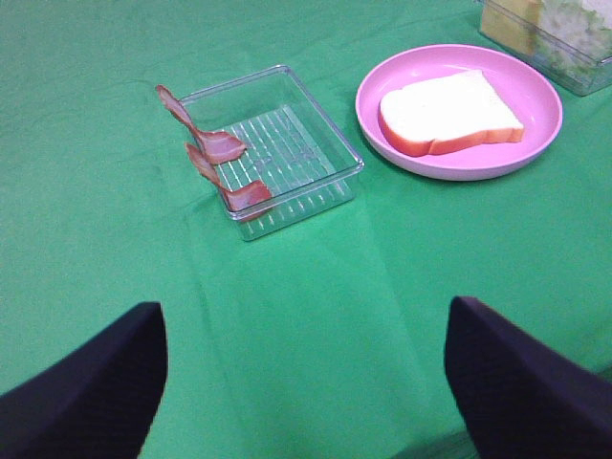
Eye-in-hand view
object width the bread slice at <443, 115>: 13.1 centimeters
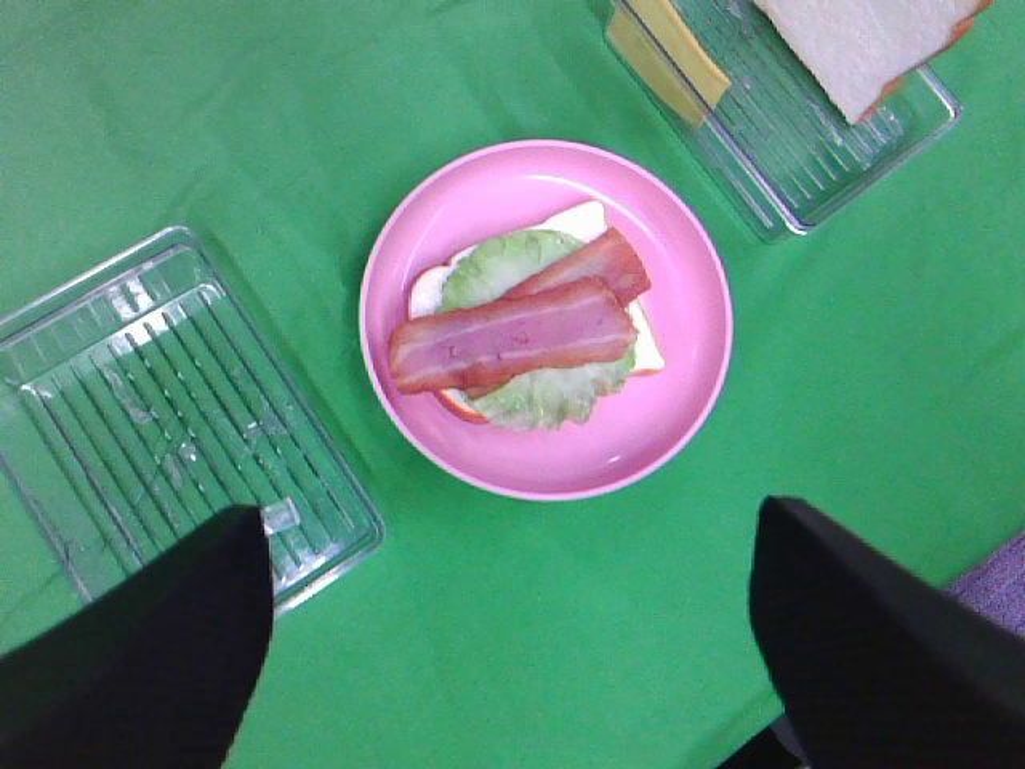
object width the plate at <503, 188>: 20.8 centimeters
